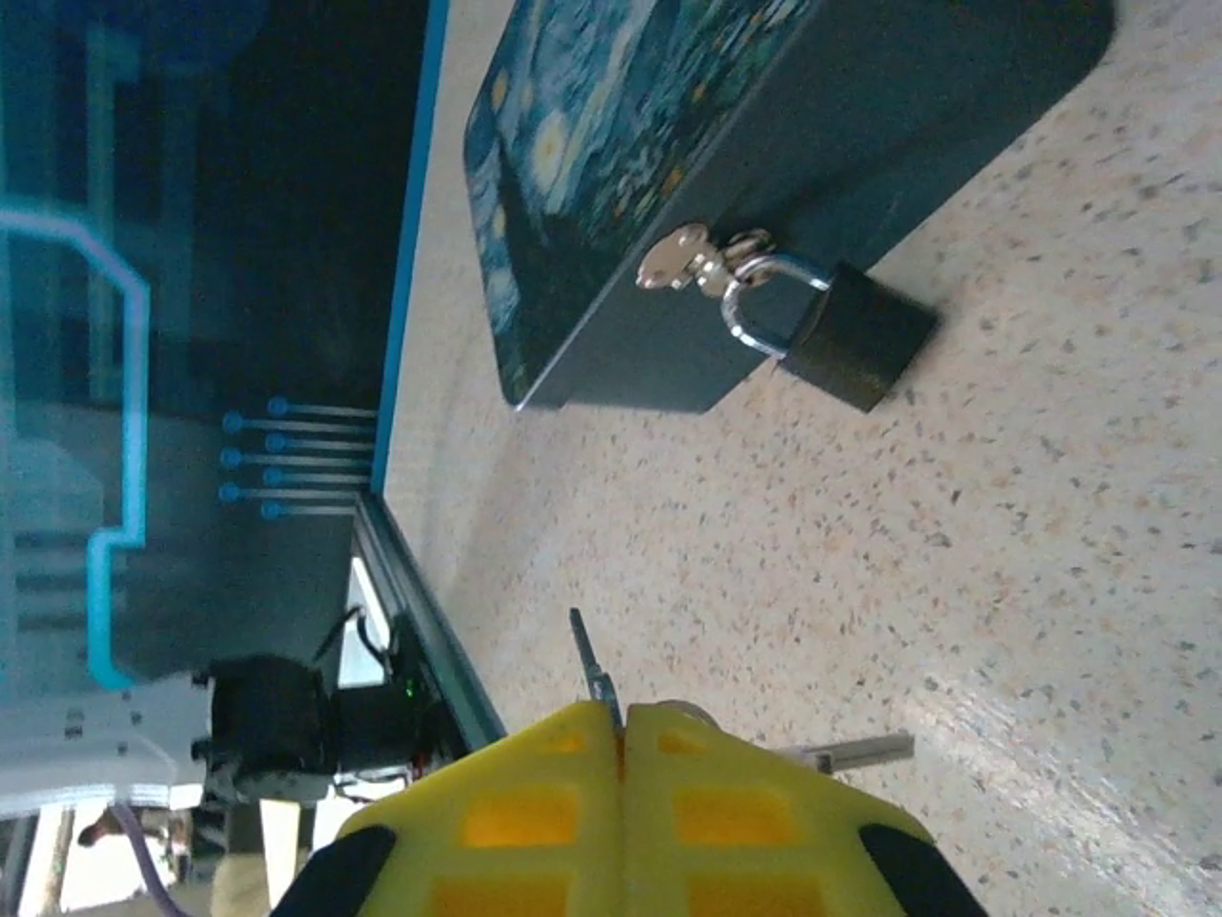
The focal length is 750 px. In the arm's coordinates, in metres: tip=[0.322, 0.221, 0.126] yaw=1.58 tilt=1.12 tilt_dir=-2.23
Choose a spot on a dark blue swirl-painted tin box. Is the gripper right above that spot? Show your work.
Dark blue swirl-painted tin box: pixel (821, 123)
Where the gripper would land: (1108, 668)
Error right in the image ≈ -0.019 m
Error up in the image ≈ 0.114 m
Image right, in the arm's axes = (cos(yaw), sin(yaw)) = (cos(1.58), sin(1.58)) = (-0.009, 1.000)
Image up, in the arm's axes = (-sin(yaw), cos(yaw)) = (-1.000, -0.009)
Move = error right · image right + error up · image up = -0.019 · (-0.009, 1.000) + 0.114 · (-1.000, -0.009) = (-0.114, -0.020) m
Target = tip + move = (0.322, 0.221) + (-0.114, -0.020) = (0.208, 0.201) m
Distance to move = √((-0.114)² + (-0.020)²) = 0.116 m
Lined up (within 0.02 m)? 0.116 ≥ 0.02, so no
